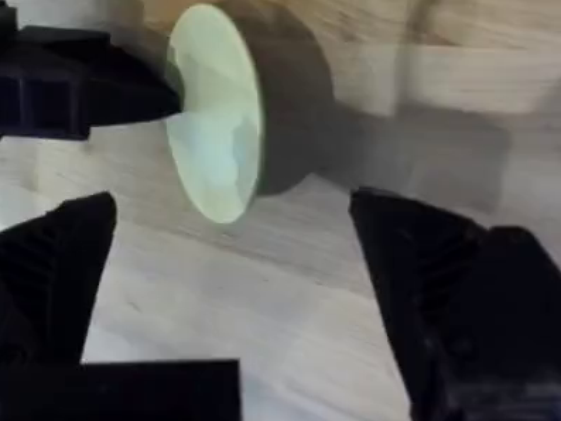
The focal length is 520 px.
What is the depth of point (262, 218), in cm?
30.9
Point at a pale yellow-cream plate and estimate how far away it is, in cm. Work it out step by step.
Location: (215, 134)
Opposite edges: (212, 6), (217, 222)
Size in the image = sqrt((217 - 212)^2 + (222 - 6)^2) = 216 px
Actual size ≈ 11.2 cm
Distance from the camera = focal length * actual size / size in the image = 520 * 11.2 / 216 = 27.0 cm
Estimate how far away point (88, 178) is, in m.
0.391
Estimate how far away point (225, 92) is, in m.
0.258
